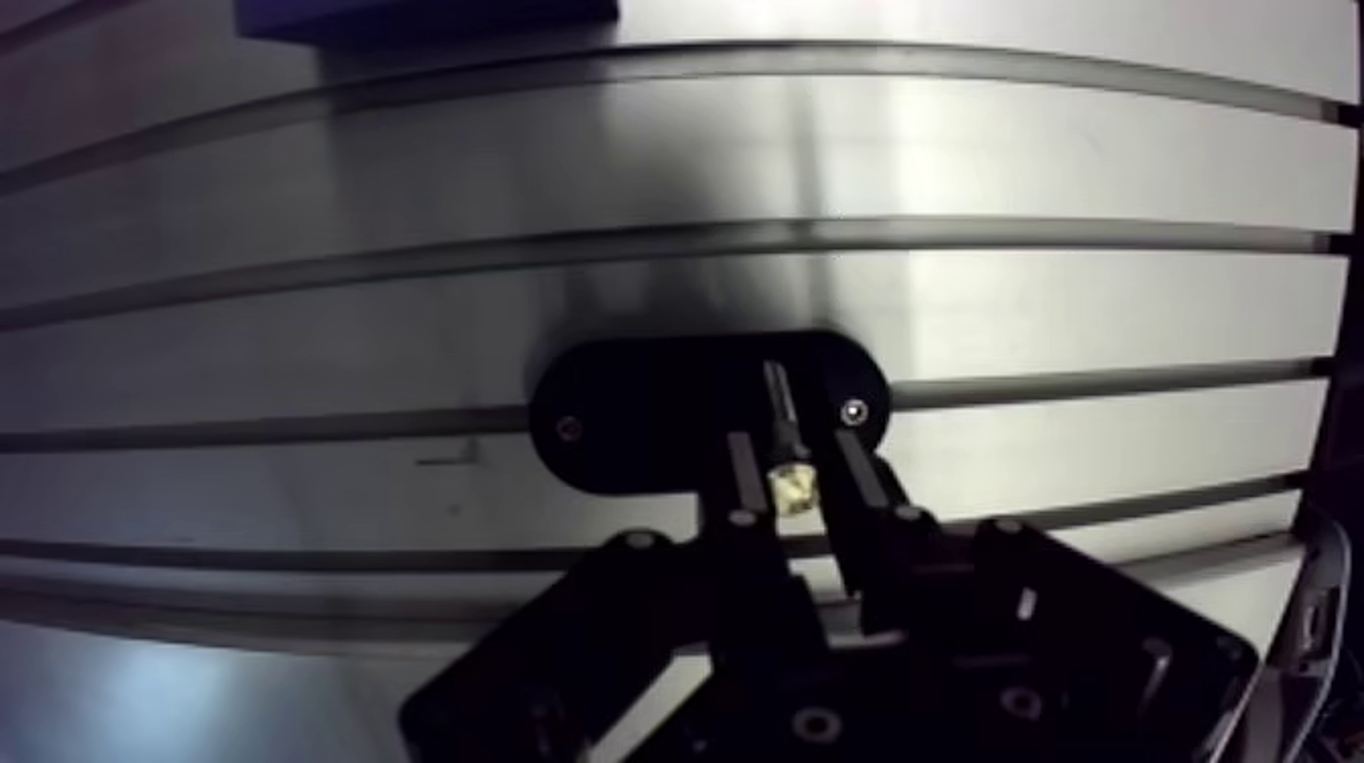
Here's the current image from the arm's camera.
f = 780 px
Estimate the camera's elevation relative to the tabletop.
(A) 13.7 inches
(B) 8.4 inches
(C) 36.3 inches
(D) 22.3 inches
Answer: (B) 8.4 inches
